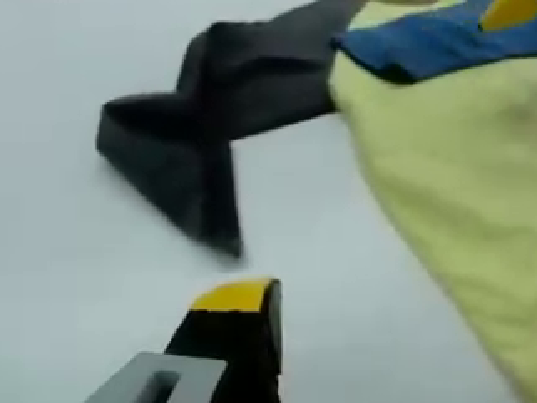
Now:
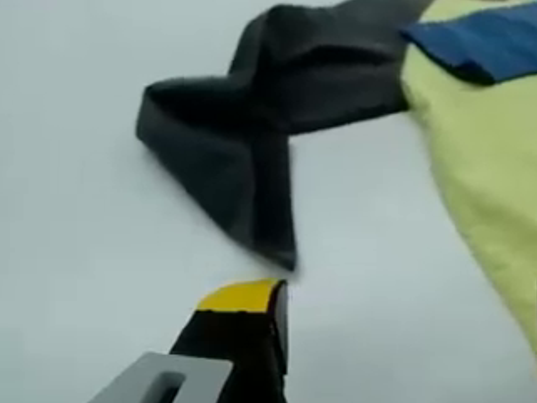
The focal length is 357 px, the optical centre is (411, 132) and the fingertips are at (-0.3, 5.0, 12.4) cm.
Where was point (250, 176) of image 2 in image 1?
[198, 179]
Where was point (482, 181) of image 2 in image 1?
[409, 172]
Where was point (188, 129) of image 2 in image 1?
[142, 140]
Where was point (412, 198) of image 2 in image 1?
[345, 192]
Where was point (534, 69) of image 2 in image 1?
[457, 66]
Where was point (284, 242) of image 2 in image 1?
[230, 233]
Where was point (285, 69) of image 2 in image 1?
[225, 81]
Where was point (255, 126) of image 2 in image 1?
[200, 134]
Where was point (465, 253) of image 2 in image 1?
[397, 238]
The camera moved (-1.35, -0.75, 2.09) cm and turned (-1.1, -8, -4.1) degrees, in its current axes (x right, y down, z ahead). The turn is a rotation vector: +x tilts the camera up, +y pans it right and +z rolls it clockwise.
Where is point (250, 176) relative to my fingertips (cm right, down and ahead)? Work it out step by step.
Match in image 1: (198, 179)
Lens distortion: noticeable, but triangulation still works here
Corrected for the turn = (198, 179) rotated by (1.1, 8, 4.1) degrees = (259, 157)
Disparity in y = 157 − 176 = -19 px
Pixels from centre = 157 − 132 = 25 px
Depth = (focal length × move down − pixels from centre × move ahead) / disparity = (357 × (-0.75) − 25 × 2.09) / (-19) = (-267.75 − 52.25) / (-19) = -320 / (-19) = 16.8 cm
Right of the camera ≈ -8.3 cm
Down from the camera ≈ 2.2 cm
Offset = (right, down, depth) − fingertips = (-8.3, 2.2, 16.8) − (-0.3, 5.0, 12.4) = (-8.0, -2.8, 4.4) cm
Between the fingers? no
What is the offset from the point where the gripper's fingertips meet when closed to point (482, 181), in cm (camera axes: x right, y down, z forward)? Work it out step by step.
Match in image 1: (409, 172)
Lens distortion: too large to triangulate
Estimated depth ≈ 20.0 cm
Right of the camera = (x − centre x) × depth / focal length = (482 − 411) × 20.0 / 357 = 4.0 cm
Down from the camera = (y − centre y) × depth / focal length = (181 − 132) × 20.0 / 357 = 2.7 cm
Offset = (right, down, depth) − fingertips = (4.0, 2.7, 20.0) − (-0.3, 5.0, 12.4) = (4.3, -2.3, 7.6) cm
Between the fingers? no
